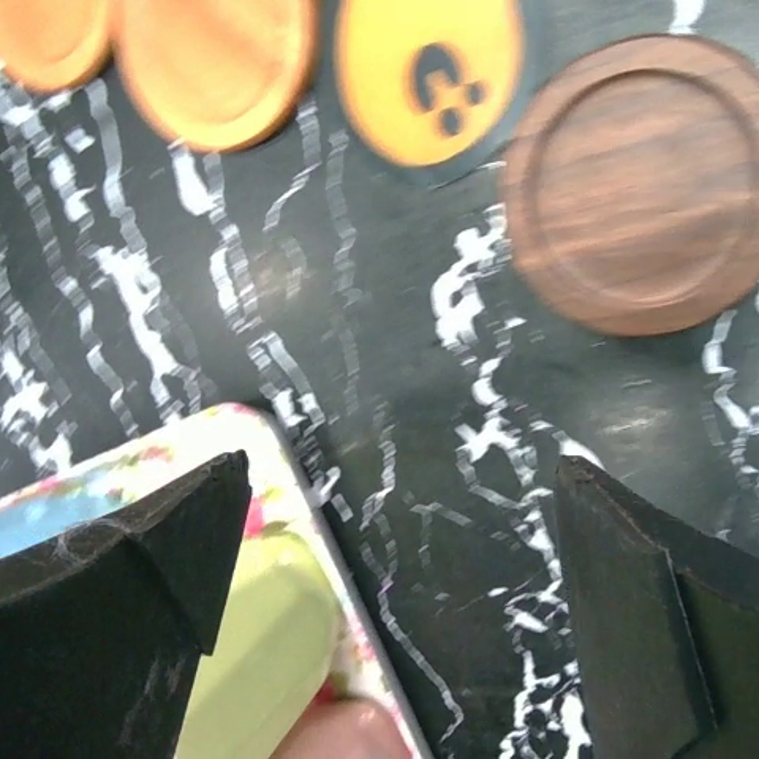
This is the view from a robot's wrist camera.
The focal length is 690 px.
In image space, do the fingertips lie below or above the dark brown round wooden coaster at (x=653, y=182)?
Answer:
below
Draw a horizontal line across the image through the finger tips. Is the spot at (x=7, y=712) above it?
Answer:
no
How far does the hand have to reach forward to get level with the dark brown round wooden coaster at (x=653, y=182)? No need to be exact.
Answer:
10 cm
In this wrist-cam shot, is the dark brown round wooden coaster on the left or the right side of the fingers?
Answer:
right
